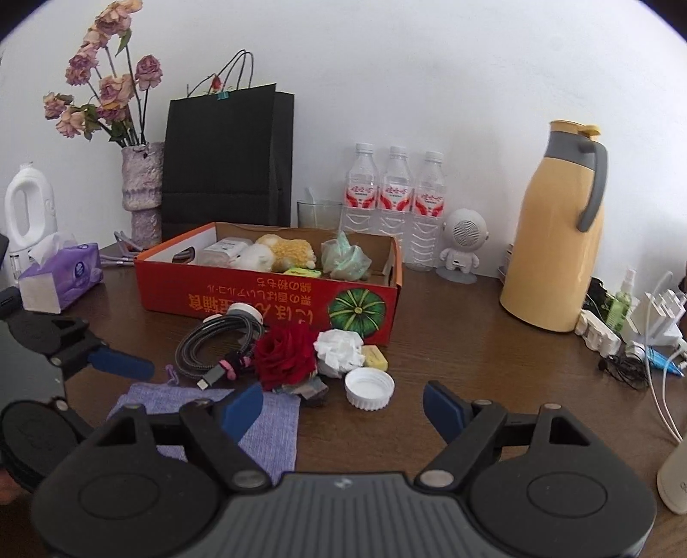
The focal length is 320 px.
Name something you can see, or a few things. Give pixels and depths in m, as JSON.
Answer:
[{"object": "plain white wall", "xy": [430, 65], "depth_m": 0.458}, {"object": "dark brown wooden table", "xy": [494, 378], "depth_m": 0.302}]

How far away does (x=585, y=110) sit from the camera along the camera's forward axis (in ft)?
1.38

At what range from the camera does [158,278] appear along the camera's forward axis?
33.8 centimetres

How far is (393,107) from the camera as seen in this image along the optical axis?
20.07 inches

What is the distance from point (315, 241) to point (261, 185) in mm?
138

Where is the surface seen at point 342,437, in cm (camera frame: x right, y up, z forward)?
(-0.2, -9.6, 22.5)

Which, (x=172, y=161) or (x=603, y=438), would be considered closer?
(x=603, y=438)

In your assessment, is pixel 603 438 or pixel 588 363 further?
pixel 588 363

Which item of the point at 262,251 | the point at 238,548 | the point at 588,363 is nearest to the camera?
the point at 238,548

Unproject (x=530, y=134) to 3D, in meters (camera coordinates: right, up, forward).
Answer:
(0.362, 0.341, 0.478)

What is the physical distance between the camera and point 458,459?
63 millimetres

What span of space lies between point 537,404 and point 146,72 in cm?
77.5

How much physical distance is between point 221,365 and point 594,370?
1.422 ft

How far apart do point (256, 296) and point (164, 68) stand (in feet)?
2.27

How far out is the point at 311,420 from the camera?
23.8 centimetres

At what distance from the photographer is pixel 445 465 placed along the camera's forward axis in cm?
6.1

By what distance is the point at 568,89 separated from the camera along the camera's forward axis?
1.344 ft

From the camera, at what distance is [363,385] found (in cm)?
25.9
